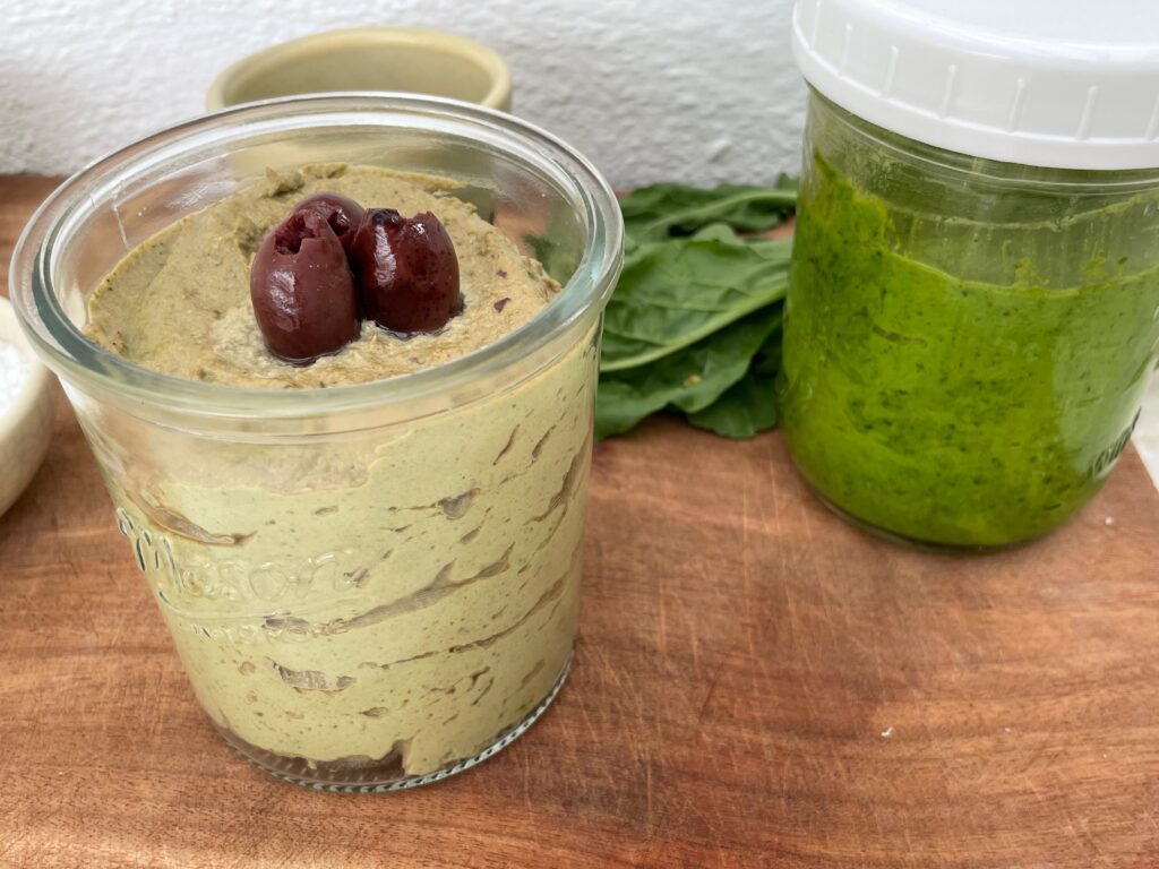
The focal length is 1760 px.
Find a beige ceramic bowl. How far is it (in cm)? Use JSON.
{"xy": [370, 68], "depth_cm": 43.5}
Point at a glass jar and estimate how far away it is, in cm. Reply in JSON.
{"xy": [348, 489], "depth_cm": 27.7}
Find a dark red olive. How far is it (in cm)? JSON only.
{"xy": [302, 290], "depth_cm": 29.1}
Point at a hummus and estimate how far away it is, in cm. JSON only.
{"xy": [360, 519], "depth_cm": 28.1}
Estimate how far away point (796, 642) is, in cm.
35.6
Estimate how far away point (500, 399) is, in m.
0.281
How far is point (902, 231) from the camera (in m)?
0.337
